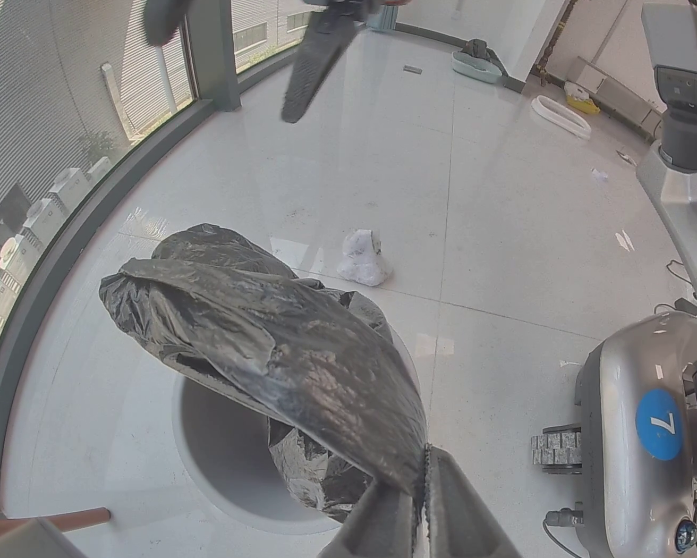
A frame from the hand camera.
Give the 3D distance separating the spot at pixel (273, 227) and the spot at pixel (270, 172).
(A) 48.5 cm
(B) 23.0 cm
B
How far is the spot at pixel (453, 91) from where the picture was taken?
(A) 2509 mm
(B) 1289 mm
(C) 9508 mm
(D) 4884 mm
B
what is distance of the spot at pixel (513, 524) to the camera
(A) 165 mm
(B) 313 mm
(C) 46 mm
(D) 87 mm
B
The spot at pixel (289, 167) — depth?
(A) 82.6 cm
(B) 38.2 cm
A
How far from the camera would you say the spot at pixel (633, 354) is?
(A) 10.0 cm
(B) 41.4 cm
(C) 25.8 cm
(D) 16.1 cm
C
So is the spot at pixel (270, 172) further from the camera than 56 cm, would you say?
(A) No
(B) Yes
B
